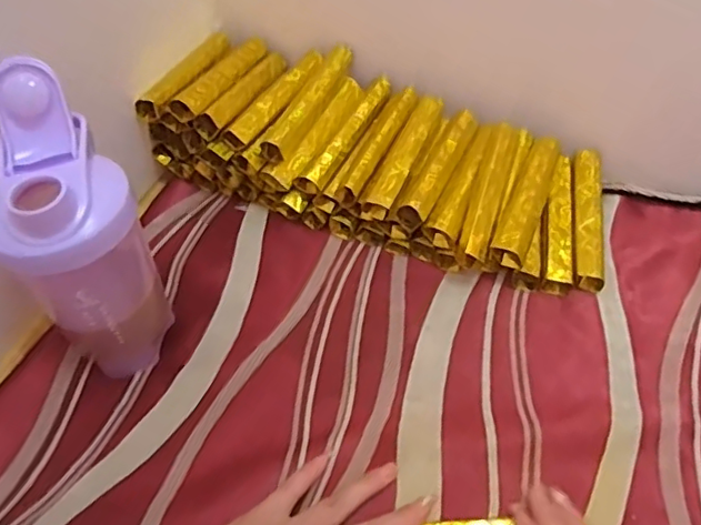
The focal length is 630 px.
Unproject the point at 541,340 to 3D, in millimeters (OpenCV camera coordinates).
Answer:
(141, 57, 467)

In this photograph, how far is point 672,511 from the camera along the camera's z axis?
0.38 m

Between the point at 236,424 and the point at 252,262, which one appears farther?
the point at 252,262

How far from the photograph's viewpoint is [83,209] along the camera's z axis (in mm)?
350

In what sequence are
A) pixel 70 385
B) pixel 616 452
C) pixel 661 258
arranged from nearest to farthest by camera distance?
pixel 616 452, pixel 70 385, pixel 661 258

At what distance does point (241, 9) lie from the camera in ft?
1.98

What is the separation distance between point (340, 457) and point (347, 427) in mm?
21

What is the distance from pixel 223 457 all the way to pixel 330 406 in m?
0.08

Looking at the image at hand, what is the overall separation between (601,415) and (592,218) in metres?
0.17

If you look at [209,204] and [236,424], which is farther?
[209,204]

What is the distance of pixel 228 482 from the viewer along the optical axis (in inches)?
16.04

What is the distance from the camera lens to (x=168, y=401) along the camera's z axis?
0.45m

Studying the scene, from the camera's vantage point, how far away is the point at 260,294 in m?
0.51

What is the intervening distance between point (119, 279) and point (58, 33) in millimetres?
217

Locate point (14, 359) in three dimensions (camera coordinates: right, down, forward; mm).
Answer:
(-253, 73, 473)

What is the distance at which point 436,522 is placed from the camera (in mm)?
389

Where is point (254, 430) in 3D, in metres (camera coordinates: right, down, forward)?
(-0.065, 0.113, 0.429)

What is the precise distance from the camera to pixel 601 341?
18.31 inches

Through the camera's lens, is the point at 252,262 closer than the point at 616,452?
No

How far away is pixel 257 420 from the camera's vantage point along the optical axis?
43.5 cm

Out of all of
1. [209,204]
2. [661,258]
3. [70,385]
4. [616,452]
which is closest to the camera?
[616,452]

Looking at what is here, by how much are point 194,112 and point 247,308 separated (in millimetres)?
168

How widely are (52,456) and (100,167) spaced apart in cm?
19.8
